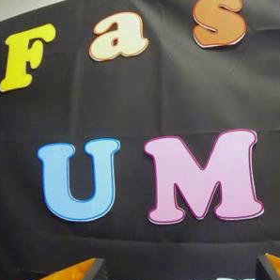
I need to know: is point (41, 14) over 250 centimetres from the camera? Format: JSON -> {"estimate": false}
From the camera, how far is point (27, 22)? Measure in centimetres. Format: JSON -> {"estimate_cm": 126.7}
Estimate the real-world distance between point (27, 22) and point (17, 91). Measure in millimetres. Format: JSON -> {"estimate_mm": 401}
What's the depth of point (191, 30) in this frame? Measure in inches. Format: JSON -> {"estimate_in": 38.1}
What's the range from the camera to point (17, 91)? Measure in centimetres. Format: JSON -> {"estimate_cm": 117.3}
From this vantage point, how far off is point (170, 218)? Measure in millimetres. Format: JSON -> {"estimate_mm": 866}
